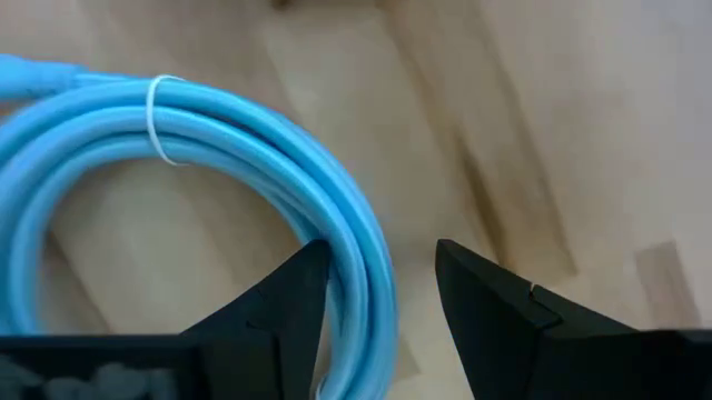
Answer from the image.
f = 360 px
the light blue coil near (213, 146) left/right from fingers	0.049m to the left
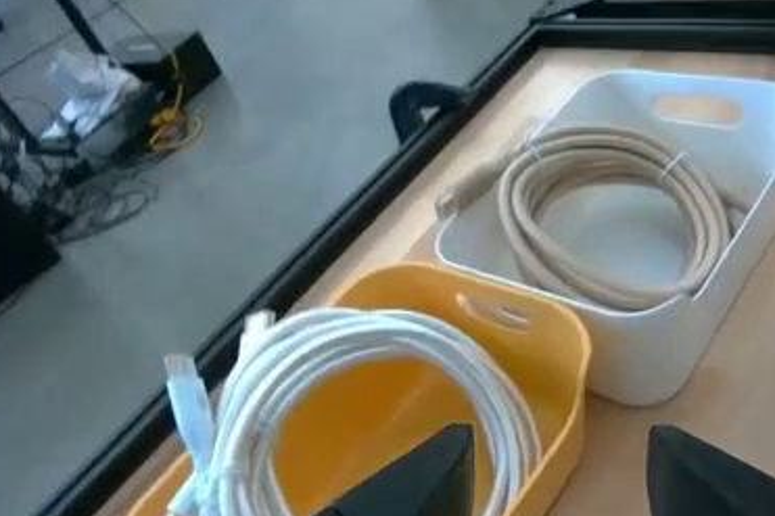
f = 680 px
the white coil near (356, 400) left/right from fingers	0.081m to the left
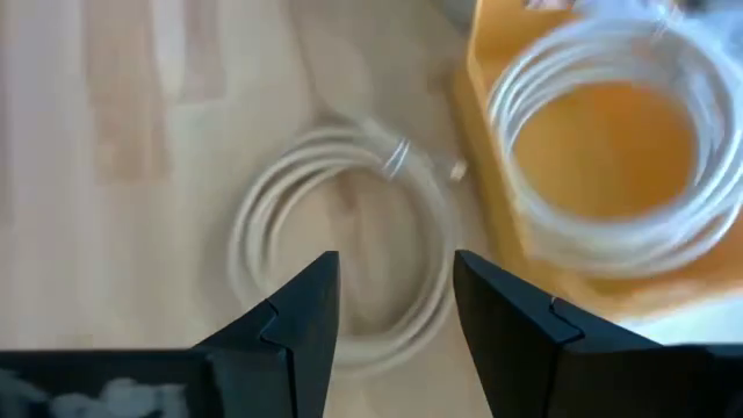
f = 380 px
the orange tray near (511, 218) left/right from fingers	0.076m to the right
